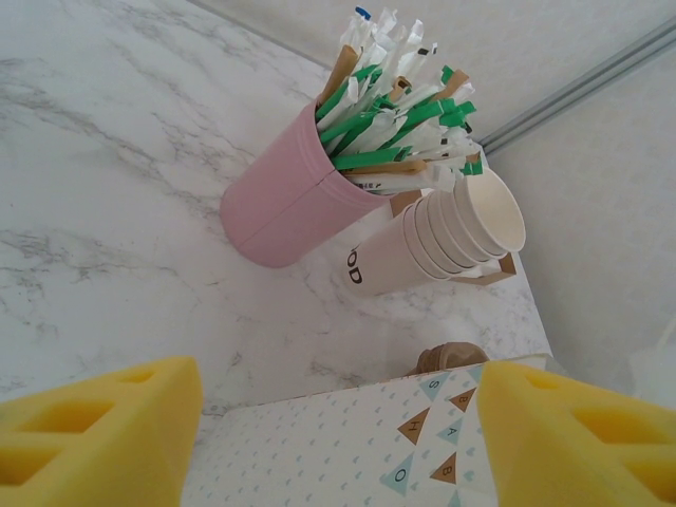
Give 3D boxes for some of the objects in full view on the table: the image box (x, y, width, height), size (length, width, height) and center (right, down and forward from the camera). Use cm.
pink metal bucket: [220, 102, 170, 165], [9.3, 2.8, 14.9], [-4.9, -4.0, 36.2] cm

